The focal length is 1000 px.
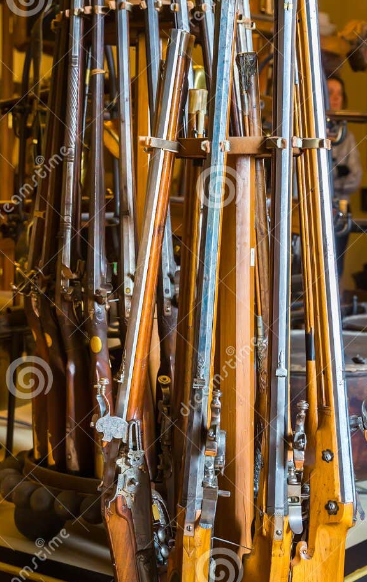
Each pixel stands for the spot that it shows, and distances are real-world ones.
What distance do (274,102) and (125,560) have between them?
80cm

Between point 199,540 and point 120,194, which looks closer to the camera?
point 199,540

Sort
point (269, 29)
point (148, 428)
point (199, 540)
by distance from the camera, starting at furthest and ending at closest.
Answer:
point (269, 29)
point (148, 428)
point (199, 540)

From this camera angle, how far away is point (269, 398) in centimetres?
166

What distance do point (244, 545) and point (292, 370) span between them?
73 centimetres

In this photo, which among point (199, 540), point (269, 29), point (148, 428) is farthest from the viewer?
point (269, 29)

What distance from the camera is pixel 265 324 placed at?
1.75 m

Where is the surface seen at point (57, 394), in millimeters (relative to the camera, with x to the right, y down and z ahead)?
(-302, 248, 2383)

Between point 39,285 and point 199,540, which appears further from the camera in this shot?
point 39,285

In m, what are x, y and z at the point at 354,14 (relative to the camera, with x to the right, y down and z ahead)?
(1.42, -2.29, 8.45)

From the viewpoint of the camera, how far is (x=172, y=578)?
1669 millimetres

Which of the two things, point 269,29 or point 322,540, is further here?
point 269,29

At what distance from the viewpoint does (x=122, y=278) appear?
7.40 ft

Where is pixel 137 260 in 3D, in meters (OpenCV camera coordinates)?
(-0.08, -0.05, 1.67)

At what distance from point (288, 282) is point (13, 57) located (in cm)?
518

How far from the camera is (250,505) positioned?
1721 millimetres

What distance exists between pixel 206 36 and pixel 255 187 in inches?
19.9

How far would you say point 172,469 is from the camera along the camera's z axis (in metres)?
1.90

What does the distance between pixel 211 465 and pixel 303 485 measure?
186 mm

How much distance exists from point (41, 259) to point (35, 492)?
0.55m

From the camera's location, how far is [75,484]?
2.32m

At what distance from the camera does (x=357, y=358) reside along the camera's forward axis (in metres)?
2.56

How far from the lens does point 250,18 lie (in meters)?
2.19
